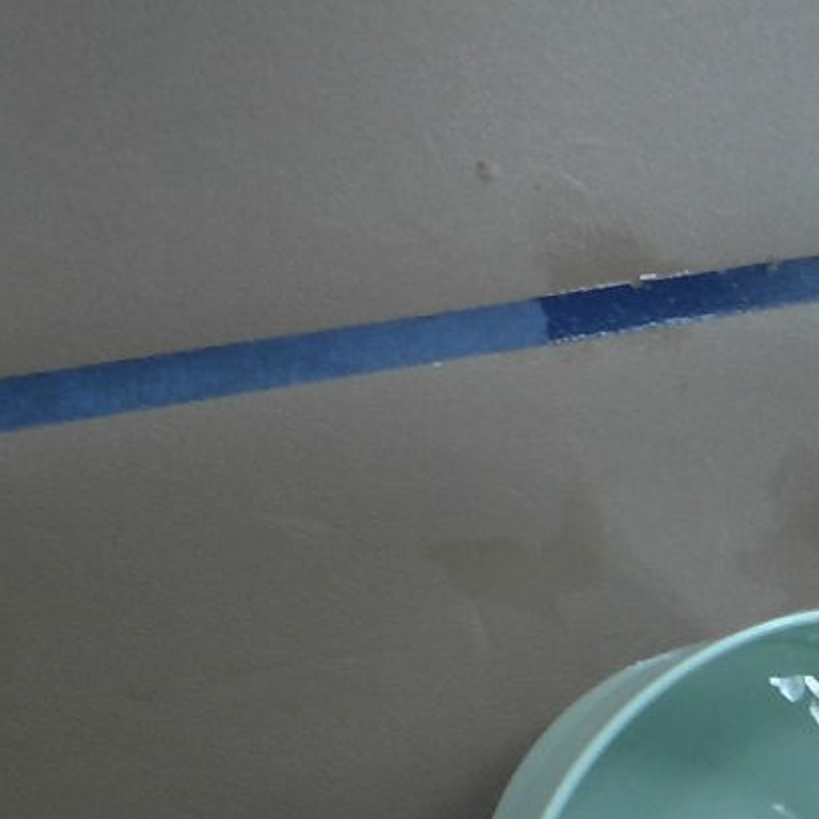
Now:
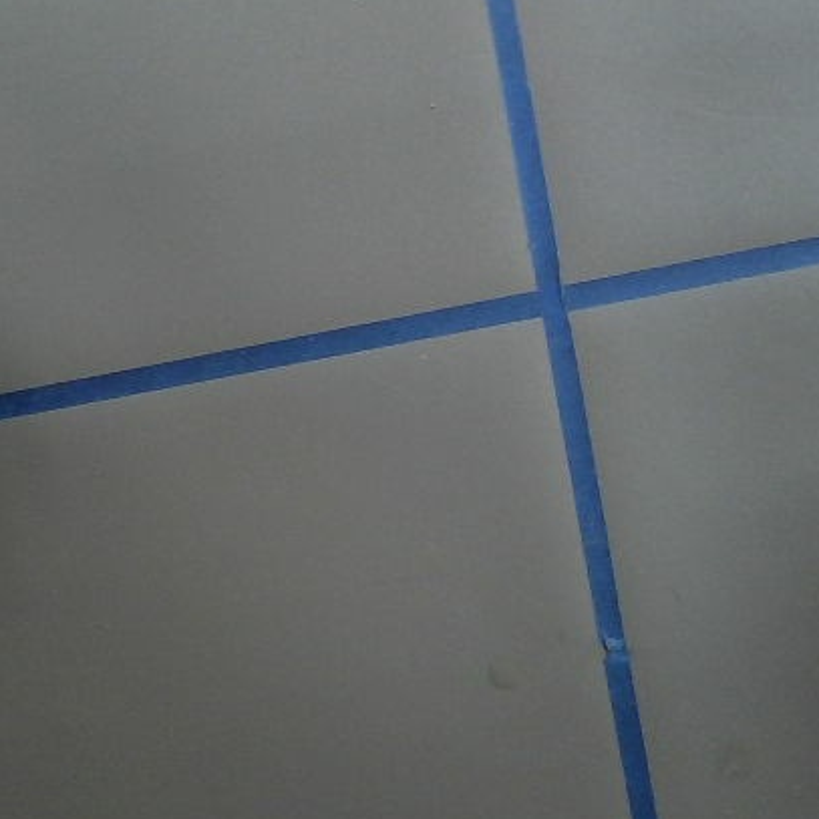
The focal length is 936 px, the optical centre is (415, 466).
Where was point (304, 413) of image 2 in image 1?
out of view
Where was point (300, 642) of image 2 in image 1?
out of view
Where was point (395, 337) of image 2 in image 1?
out of view
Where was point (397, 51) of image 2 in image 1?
out of view
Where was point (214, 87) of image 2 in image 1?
out of view
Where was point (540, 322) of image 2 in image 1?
out of view
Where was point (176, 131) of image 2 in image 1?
out of view
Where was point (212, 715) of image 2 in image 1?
out of view
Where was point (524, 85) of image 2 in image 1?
out of view
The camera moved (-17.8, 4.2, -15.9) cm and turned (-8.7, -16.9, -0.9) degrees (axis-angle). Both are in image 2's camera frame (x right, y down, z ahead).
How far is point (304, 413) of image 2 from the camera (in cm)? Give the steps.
Match in image 1: out of view, so can't triangulate
Depth: about 35.9 cm
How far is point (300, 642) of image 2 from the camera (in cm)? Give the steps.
Match in image 1: out of view, so can't triangulate
Depth: about 36.7 cm
